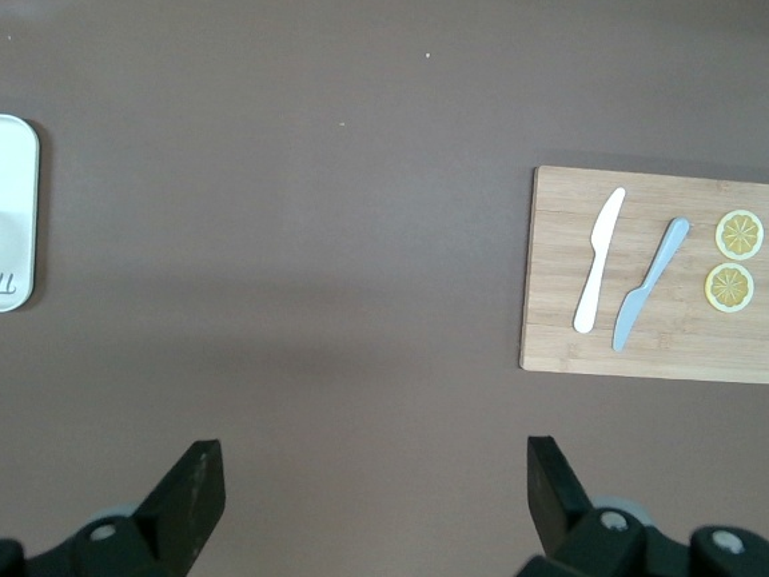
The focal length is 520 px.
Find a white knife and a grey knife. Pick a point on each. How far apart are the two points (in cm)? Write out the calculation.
White knife: at (602, 230), depth ≈ 59.8 cm
Grey knife: at (677, 230), depth ≈ 59.9 cm
Offset in the image plane ≈ 8.8 cm
Depth offset = 59.9 - 59.8 = 0.1 cm
Total distance = √(offset in the image plane² + depth offset²) = √(8.8² + 0.1²) = 8.8 cm
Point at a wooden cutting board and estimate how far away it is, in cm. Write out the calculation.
Location: (682, 339)
Edges: (656, 376), (672, 177)
Apparent span = √((672 - 656)² + (376 - 177)²) = 200 px
Real span ≈ 23.6 cm
Depth = focal length × real span / apparent span = 520 × 23.6 / 200 = 61.4 cm
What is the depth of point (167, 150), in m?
0.59
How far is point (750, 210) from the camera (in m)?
0.61
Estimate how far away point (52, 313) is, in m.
0.59
